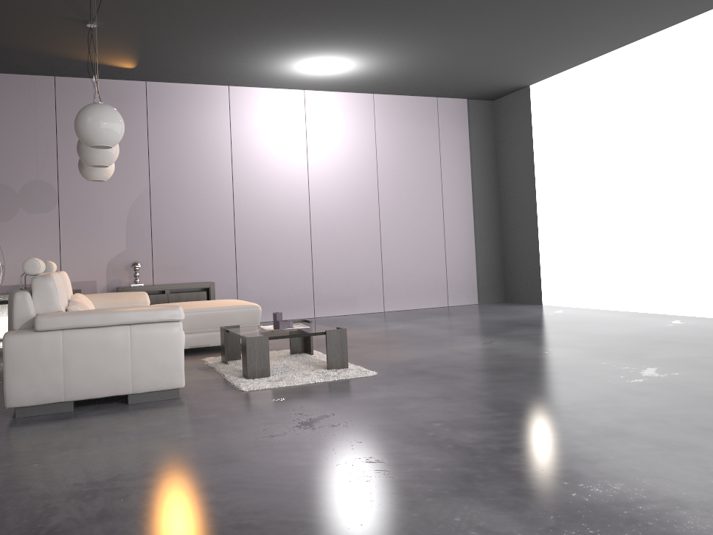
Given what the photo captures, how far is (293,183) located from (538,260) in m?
3.49

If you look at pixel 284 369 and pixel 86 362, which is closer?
pixel 86 362

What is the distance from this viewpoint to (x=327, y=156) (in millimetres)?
8631

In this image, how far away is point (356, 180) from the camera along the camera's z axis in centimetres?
879

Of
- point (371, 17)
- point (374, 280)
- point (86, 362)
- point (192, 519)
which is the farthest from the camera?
point (374, 280)

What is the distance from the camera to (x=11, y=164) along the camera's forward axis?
284 inches

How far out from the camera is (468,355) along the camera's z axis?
490 cm

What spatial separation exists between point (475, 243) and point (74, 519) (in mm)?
7977

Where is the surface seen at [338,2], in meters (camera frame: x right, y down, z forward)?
(-0.16, -2.32, 5.61)

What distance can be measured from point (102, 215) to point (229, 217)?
1.49m

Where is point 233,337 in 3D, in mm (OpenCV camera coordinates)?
(-955, 542, 5102)

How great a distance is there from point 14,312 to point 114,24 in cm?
335

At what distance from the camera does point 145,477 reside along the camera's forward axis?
2.44m

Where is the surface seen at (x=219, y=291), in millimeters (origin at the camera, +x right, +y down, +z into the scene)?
(-1694, 289, 8093)

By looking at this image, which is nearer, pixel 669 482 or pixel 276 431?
pixel 669 482

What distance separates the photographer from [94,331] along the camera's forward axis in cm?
364

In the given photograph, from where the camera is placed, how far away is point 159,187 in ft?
25.7

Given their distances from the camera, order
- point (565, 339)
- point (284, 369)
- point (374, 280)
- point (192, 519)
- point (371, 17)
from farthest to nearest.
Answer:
point (374, 280)
point (371, 17)
point (565, 339)
point (284, 369)
point (192, 519)

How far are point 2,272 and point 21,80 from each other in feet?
7.11

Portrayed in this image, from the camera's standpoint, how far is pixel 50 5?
5376 millimetres

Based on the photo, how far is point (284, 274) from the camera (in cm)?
841

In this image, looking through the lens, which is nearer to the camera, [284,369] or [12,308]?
[12,308]

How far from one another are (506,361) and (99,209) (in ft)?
17.0
